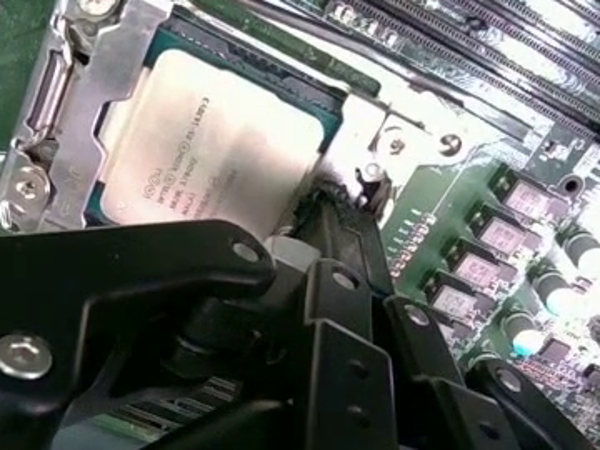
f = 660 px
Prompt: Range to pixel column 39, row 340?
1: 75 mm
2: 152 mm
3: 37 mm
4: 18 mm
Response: 1

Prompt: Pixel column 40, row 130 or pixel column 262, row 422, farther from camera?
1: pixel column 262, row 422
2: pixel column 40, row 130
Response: 2

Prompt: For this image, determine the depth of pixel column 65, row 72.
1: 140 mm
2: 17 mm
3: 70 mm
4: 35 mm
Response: 1

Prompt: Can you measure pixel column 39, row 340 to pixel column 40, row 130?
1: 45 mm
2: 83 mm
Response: 2

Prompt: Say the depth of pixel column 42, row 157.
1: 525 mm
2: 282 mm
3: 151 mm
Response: 3

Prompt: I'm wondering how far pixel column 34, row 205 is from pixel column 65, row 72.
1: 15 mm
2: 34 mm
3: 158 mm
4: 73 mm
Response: 2

